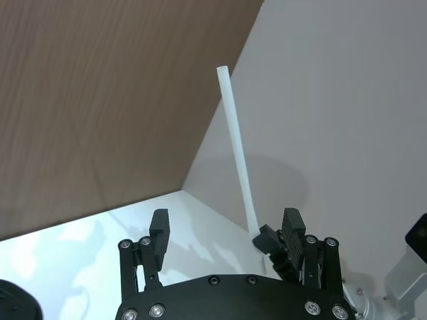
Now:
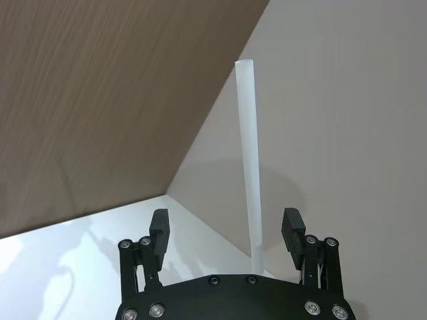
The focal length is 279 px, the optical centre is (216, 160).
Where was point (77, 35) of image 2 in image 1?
[101, 54]
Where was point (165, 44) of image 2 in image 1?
[172, 54]
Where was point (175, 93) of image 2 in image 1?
[184, 96]
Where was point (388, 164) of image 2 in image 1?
[382, 145]
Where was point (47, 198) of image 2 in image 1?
[82, 192]
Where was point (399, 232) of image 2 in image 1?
[397, 206]
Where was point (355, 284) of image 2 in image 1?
[362, 258]
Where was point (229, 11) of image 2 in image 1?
[226, 20]
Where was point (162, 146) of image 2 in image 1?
[176, 144]
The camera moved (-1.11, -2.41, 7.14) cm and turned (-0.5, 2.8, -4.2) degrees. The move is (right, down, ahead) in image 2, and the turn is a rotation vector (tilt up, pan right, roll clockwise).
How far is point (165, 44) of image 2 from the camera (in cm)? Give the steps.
In image 1: (172, 54)
Lens distortion: small
Without the rotation = (172, 54) rotated by (0.5, -2.8, 4.2) degrees = (166, 47)
Shift in y = 47 − 44 = 3 px, too small to triangulate
Depth ≈ 48.2 cm
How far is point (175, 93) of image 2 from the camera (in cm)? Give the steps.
In image 1: (184, 96)
Lens distortion: small
Without the rotation = (184, 96) rotated by (0.5, -2.8, 4.2) degrees = (175, 90)
Shift in y = 90 − 93 = -3 px, too small to triangulate
Depth ≈ 59.2 cm
